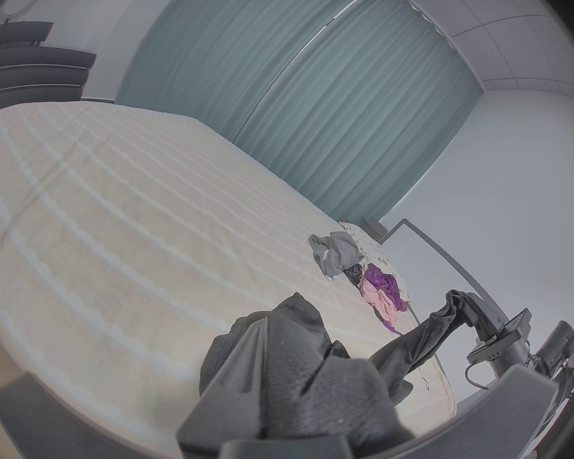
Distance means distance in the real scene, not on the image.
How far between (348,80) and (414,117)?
73.7cm

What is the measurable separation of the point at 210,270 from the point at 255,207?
1.148 ft

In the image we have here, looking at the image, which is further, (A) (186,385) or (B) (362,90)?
(B) (362,90)

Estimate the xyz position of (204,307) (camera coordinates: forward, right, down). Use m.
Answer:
(0.218, -0.114, 0.110)

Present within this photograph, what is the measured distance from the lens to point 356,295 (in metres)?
0.618

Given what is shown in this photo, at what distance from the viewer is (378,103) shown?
52.30 inches

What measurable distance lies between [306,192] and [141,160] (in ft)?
4.945

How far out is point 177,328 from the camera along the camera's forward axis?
17.1 centimetres

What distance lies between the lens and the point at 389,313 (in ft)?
1.959

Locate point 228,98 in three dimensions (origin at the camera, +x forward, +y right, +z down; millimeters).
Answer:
(1323, -510, -1184)

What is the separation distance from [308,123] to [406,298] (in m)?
1.583

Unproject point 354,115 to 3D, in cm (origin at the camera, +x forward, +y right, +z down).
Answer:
(139.4, 62.5, -102.8)

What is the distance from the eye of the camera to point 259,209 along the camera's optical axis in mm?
605

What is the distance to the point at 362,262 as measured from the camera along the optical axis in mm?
1039

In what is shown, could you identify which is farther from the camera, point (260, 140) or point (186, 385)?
point (260, 140)

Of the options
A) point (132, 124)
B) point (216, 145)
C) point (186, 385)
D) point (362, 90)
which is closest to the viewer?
point (186, 385)

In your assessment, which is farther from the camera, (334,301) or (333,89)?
(333,89)

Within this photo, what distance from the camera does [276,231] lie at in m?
0.562

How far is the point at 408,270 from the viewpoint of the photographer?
1176 millimetres

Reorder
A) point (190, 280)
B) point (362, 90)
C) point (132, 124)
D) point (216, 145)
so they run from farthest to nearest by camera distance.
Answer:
point (362, 90), point (216, 145), point (132, 124), point (190, 280)

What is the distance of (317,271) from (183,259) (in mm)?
404

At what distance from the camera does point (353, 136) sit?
148.0cm

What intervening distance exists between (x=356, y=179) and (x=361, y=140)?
1.240ft
